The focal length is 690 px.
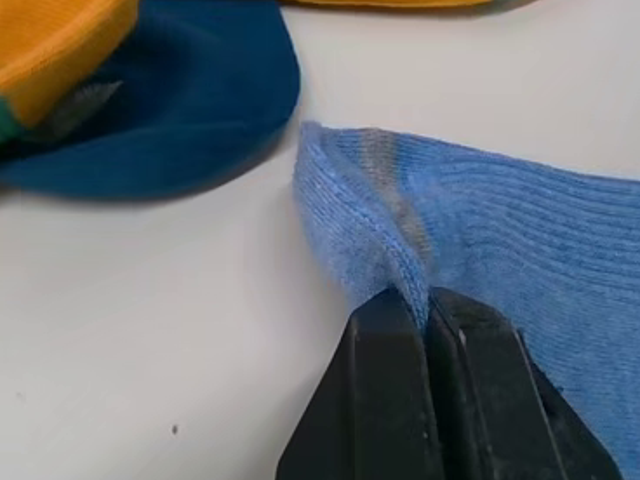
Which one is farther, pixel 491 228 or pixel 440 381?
pixel 491 228

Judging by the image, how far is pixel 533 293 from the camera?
0.118 meters

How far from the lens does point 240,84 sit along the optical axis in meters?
0.157

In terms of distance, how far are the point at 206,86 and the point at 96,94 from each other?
0.076ft

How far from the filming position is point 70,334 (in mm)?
128

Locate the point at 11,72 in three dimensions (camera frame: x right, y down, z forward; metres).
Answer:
(-0.052, -0.028, 0.118)

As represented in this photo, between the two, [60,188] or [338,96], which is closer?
[60,188]

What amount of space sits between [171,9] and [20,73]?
6.8 cm

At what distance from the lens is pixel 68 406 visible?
4.68 inches

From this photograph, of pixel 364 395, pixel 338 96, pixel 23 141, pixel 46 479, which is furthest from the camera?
pixel 338 96

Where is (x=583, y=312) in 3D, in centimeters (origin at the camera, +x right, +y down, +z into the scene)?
(4.6, 1.3, 11.7)

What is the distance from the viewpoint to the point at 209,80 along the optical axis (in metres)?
0.156

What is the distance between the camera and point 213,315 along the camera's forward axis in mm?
130

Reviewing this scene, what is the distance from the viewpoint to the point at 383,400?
0.216 ft

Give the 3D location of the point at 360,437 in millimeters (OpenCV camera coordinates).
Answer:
(4, 18, 62)

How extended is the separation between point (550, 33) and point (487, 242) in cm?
10.4

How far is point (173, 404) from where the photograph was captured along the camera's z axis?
119 mm

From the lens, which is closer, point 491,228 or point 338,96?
point 491,228

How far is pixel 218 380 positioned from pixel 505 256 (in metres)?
0.055

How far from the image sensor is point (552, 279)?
0.121 m

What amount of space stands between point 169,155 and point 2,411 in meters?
0.055

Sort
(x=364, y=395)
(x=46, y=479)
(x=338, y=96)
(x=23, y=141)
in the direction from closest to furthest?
(x=364, y=395) → (x=46, y=479) → (x=23, y=141) → (x=338, y=96)
